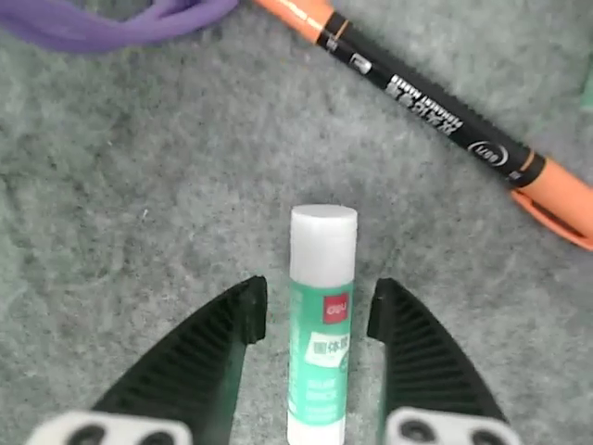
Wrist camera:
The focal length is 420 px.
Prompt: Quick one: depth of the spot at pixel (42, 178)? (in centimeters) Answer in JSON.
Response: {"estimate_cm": 13.6}

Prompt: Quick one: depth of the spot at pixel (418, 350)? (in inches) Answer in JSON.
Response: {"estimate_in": 3.9}

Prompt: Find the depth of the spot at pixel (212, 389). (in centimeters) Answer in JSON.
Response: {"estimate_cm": 8.6}

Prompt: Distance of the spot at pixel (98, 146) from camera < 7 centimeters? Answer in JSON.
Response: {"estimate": false}

